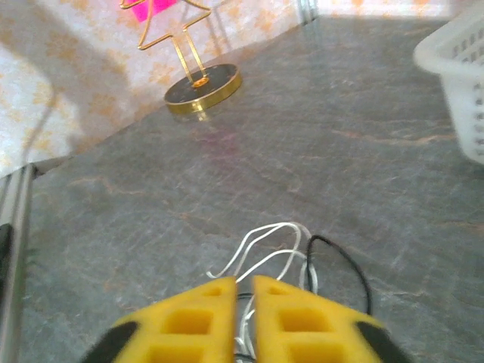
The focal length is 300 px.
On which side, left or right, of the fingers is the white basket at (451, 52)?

right

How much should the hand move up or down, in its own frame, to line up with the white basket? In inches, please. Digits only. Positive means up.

2.4

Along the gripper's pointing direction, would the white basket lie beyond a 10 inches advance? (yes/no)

No.

